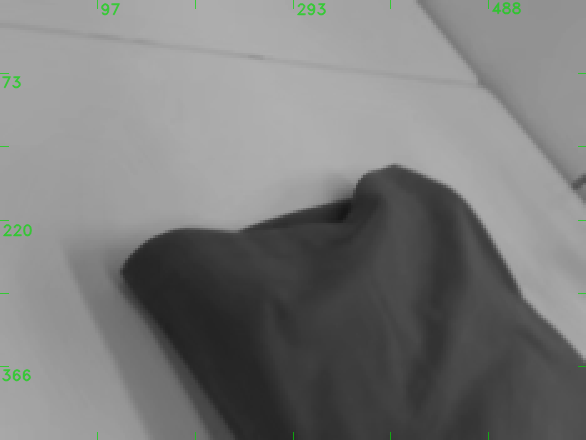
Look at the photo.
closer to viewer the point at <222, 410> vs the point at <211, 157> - the point at <222, 410>
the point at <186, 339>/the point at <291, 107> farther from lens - the point at <291, 107>
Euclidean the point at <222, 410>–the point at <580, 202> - 67.0 centimetres
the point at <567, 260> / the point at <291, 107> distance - 35.6 centimetres
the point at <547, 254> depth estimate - 58.0 centimetres
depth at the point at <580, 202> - 75.6 centimetres
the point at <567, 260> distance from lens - 60.2 centimetres
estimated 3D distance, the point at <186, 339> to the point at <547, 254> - 45.3 centimetres
